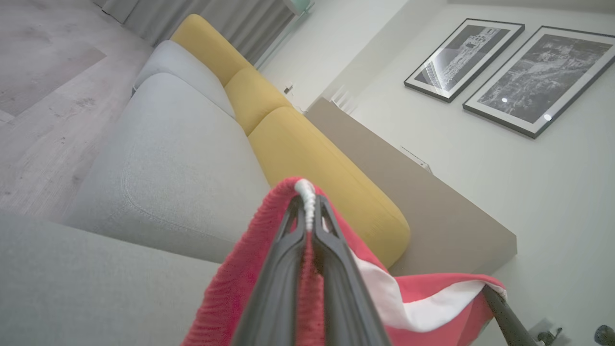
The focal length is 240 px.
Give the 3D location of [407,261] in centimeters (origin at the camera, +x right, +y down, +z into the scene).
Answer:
(38.0, 29.6, 89.0)

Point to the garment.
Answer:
(239, 283)

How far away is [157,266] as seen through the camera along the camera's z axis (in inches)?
12.95

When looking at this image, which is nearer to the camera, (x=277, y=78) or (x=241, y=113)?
(x=241, y=113)

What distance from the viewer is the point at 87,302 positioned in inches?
9.00

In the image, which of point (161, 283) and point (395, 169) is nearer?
point (161, 283)

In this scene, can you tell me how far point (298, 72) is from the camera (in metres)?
2.222

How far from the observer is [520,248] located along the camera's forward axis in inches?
36.41

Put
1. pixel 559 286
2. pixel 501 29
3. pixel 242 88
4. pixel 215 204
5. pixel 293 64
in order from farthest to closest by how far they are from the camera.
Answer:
pixel 293 64
pixel 242 88
pixel 501 29
pixel 559 286
pixel 215 204

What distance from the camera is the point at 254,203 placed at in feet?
2.454

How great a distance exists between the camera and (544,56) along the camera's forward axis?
116.9 cm

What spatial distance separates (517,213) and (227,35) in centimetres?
336.6

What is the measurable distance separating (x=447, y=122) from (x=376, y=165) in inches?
23.42

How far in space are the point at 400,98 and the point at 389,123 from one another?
0.706ft

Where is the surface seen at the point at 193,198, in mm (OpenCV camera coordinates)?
(-264, 35, 542)

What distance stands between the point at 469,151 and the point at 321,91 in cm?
110.5

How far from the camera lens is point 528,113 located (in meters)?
1.114

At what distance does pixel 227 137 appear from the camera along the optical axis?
102.8cm
